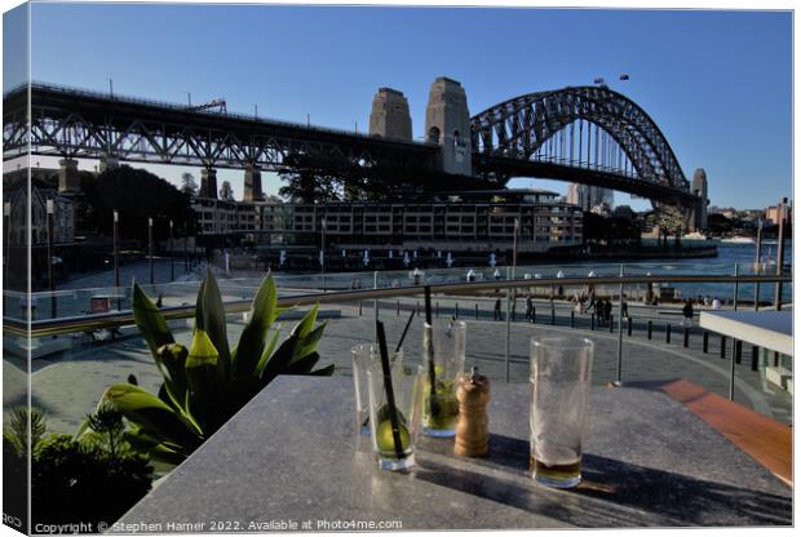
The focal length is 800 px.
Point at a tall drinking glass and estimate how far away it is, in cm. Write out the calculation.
Pixel: (558, 407)
Opposite edges: (554, 486), (562, 337)
Size in pixels = √((562 − 554)² + (486 − 337)²) = 149 px
Actual size ≈ 15.3 cm
Depth = focal length × actual size / size in pixels = 800 × 15.3 / 149 = 82.1 cm
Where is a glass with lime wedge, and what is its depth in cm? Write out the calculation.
Pixel: (442, 376)
Opposite edges: (438, 436), (446, 320)
Size in pixels = √((446 − 438)² + (436 − 320)²) = 116 px
Actual size ≈ 14.4 cm
Depth = focal length × actual size / size in pixels = 800 × 14.4 / 116 = 99.3 cm
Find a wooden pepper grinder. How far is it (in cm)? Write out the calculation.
Pixel: (473, 416)
Opposite edges: (472, 456), (474, 368)
Size in pixels = √((474 − 472)² + (456 − 368)²) = 88 px
Actual size ≈ 9.7 cm
Depth = focal length × actual size / size in pixels = 800 × 9.7 / 88 = 88.2 cm
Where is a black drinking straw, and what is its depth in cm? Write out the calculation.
Pixel: (389, 389)
Opposite edges: (379, 320), (399, 457)
Size in pixels = √((399 − 379)² + (457 − 320)²) = 138 px
Actual size ≈ 15.0 cm
Depth = focal length × actual size / size in pixels = 800 × 15.0 / 138 = 87.0 cm
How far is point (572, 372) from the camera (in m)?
0.812
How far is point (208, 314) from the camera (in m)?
1.426
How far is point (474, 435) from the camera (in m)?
0.878
